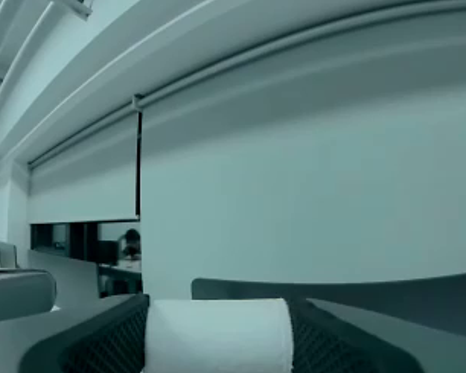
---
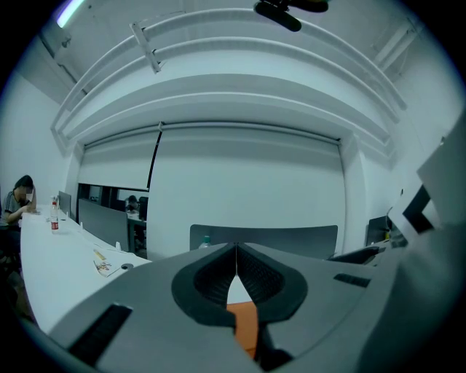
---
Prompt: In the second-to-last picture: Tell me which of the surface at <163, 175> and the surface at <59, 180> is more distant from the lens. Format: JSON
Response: {"result": "surface at <59, 180>"}

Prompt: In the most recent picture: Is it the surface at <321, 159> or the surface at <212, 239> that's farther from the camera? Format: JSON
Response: {"result": "surface at <321, 159>"}

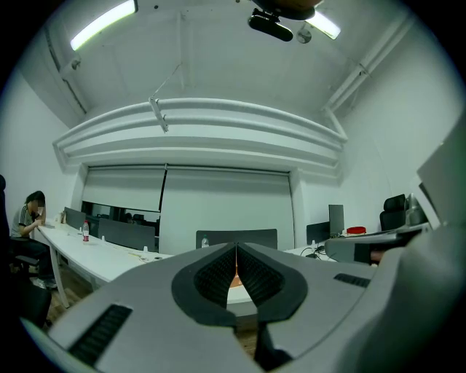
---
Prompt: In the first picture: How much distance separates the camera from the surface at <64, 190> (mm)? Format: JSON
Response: {"result_mm": 1511}

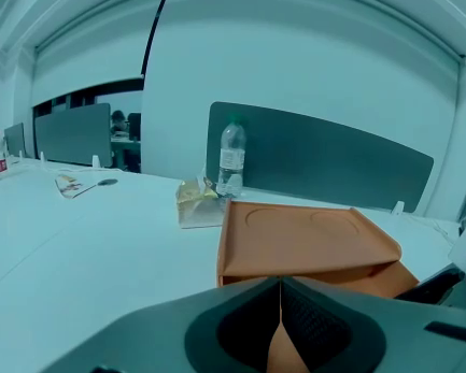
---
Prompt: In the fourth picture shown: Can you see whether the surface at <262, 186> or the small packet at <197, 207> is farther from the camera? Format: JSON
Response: {"result": "surface at <262, 186>"}

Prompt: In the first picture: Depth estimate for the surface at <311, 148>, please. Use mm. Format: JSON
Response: {"result_mm": 719}

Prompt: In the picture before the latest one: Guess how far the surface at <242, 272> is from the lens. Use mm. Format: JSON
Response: {"result_mm": 95}

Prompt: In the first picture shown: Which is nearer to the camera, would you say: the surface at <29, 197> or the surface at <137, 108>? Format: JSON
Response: {"result": "surface at <137, 108>"}

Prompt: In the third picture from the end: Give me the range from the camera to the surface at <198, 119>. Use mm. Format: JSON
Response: {"result_mm": 867}

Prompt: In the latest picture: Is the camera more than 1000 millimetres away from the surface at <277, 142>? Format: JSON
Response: {"result": false}

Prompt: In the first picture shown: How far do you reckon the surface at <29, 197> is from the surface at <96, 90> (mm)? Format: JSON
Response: {"result_mm": 1846}

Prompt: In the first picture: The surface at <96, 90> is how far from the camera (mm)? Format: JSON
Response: {"result_mm": 1041}

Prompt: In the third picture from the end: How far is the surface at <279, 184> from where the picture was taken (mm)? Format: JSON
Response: {"result_mm": 804}

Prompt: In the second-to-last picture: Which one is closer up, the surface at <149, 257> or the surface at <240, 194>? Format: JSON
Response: {"result": "surface at <149, 257>"}

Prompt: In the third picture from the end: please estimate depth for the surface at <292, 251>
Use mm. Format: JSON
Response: {"result_mm": 480}

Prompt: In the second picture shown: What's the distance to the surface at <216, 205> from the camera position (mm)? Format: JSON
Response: {"result_mm": 785}

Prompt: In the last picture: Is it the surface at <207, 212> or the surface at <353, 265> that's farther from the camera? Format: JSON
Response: {"result": "surface at <207, 212>"}

